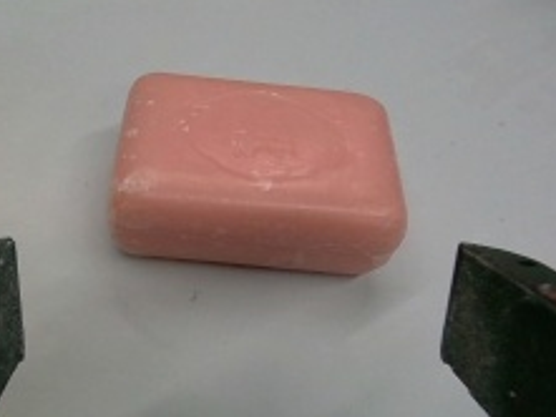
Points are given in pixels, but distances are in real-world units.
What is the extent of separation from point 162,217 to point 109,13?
0.405 ft

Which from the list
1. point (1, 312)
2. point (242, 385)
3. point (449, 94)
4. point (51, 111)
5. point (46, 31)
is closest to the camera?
point (1, 312)

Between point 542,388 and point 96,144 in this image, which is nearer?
point 542,388

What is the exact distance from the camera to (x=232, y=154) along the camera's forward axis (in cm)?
14.2

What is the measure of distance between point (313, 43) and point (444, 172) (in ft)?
0.247

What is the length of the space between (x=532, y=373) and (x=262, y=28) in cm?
18.3

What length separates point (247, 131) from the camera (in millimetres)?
148

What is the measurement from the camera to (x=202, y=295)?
147 mm

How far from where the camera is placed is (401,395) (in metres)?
0.142

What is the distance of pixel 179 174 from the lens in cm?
13.4

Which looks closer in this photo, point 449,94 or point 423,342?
point 423,342

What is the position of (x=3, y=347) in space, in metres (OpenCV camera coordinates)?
(-0.041, 0.021, 0.076)

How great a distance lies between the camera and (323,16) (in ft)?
0.801

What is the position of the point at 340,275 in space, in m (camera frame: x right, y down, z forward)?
(0.017, 0.019, 0.161)

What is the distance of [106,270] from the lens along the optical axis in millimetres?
144

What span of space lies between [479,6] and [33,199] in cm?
21.9

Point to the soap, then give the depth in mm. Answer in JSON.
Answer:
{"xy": [260, 172], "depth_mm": 140}

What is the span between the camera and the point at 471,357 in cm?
8.9
